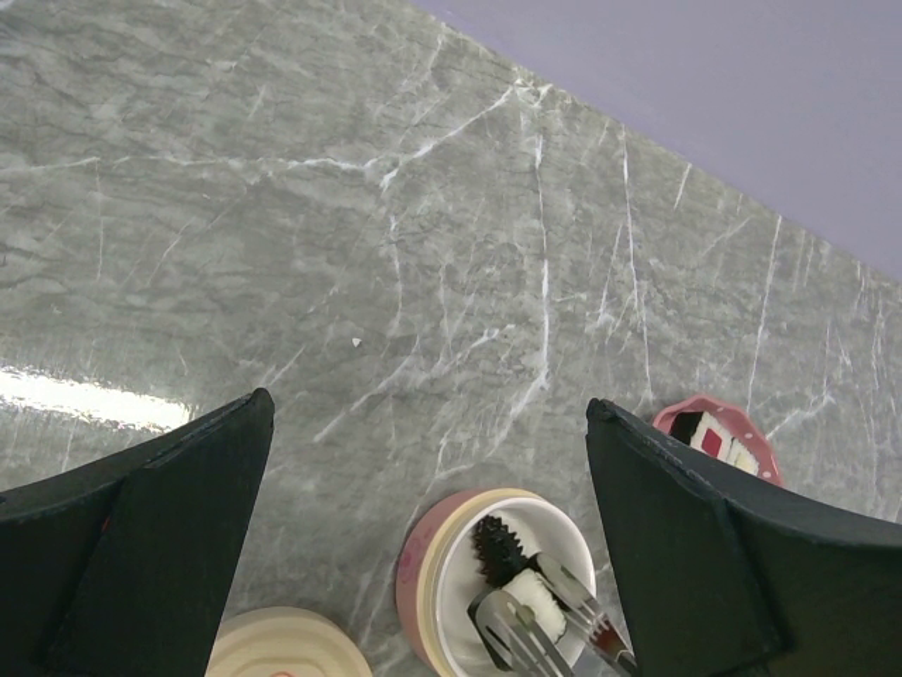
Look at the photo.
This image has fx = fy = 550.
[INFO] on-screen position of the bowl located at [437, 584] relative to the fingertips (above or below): below
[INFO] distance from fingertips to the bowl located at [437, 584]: 18 cm
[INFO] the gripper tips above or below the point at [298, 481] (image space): above
